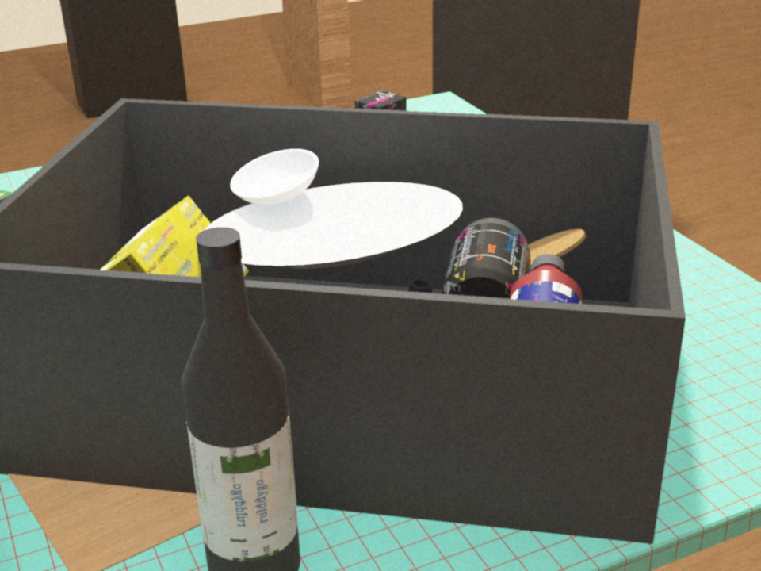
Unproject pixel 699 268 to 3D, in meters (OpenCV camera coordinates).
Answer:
(0.389, -0.021, 1.270)

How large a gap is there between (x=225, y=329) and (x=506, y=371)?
224 mm

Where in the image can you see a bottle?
(239,423)

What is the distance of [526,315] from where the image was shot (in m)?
0.78

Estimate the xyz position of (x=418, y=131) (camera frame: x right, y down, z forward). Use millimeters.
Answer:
(41, -169, 1140)

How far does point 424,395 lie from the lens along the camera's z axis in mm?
831

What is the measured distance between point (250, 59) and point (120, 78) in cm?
83.1

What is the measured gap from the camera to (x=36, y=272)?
83.9 cm

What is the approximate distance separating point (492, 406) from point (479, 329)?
0.236ft

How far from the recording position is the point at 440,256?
47.70 inches

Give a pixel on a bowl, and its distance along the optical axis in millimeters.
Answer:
(275,177), 1132 millimeters

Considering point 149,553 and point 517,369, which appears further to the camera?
point 149,553

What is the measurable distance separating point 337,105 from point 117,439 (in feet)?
11.54

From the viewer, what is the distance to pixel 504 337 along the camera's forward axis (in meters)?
0.79

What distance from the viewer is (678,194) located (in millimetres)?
3531

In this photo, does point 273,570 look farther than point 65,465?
No

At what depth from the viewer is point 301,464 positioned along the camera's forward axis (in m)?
0.89

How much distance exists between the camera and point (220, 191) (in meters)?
1.22

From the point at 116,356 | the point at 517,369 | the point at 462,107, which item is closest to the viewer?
the point at 517,369
